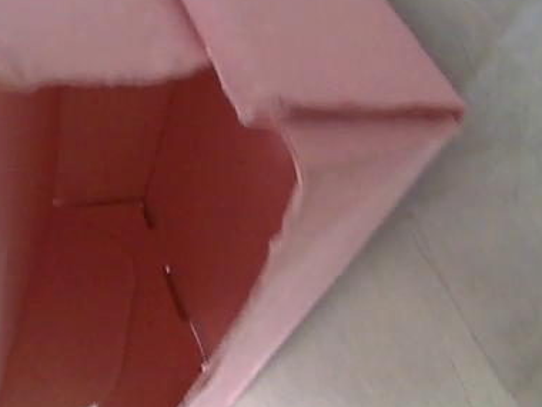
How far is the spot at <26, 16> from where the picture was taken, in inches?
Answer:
4.0 in
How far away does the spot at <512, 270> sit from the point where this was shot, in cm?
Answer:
10.2 cm
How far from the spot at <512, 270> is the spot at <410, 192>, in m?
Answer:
0.029 m
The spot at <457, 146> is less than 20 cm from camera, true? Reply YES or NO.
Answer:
YES
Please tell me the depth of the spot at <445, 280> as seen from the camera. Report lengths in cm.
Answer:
11.6 cm
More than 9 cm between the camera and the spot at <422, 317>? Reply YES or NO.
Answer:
YES
